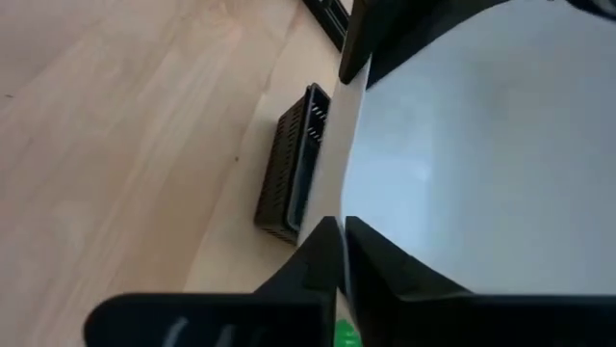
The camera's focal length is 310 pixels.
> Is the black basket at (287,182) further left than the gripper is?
yes
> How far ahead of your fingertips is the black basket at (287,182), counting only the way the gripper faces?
0.140m
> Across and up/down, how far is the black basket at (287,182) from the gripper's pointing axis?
left 0.028m, down 0.039m
